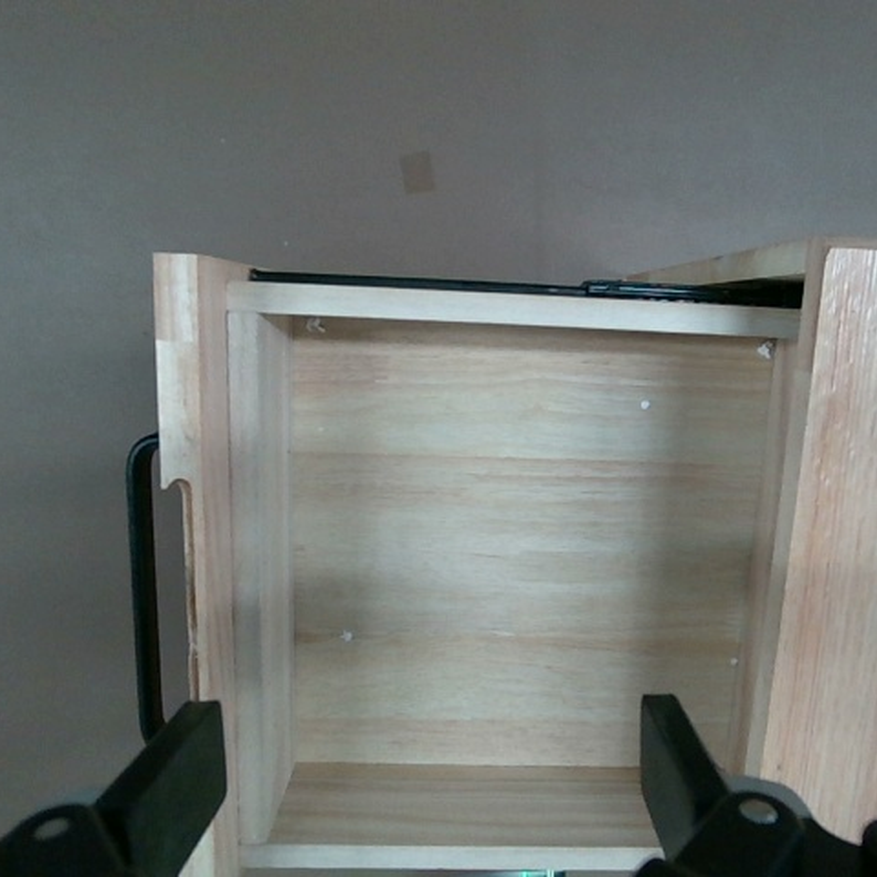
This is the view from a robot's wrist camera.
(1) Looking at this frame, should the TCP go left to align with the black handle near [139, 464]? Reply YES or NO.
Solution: YES
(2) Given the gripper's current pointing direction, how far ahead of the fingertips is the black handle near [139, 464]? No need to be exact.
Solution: Around 17 cm
